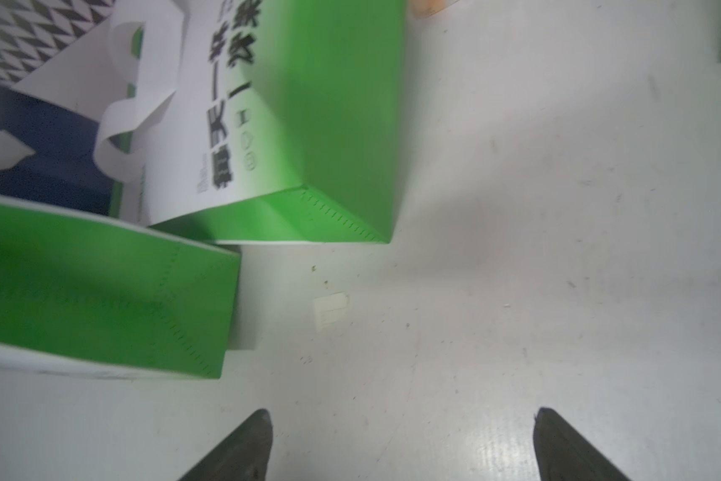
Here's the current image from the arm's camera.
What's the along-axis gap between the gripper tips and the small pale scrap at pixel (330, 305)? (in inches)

Roughly 5.4 in ahead of the tips.

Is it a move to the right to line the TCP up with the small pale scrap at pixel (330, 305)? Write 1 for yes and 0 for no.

0

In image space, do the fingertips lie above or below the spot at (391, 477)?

In the photo, the fingertips are above the spot at (391, 477).

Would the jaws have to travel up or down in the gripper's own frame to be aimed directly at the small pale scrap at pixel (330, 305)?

It's down.

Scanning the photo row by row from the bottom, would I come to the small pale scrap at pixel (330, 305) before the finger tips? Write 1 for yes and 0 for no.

0.

